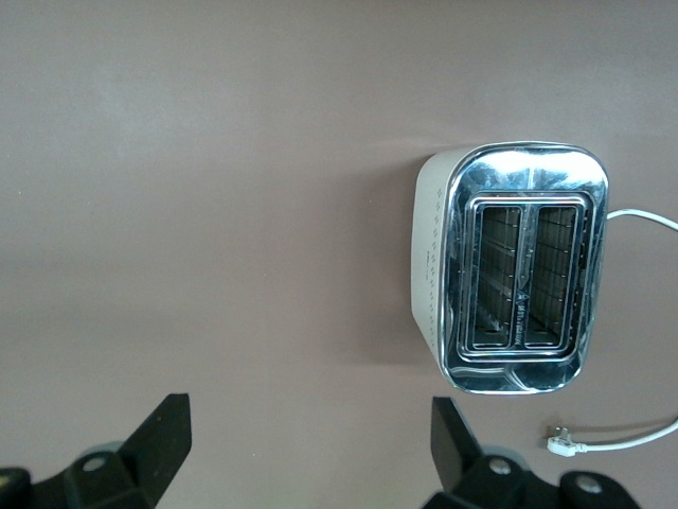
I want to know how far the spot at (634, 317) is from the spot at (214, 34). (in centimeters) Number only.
69.4
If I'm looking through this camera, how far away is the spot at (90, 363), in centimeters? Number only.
58.9
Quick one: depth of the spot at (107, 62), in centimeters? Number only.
50.7
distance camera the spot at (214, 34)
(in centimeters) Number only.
50.3
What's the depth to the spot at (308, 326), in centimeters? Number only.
58.4
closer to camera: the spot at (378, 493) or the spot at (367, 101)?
spot at (367, 101)
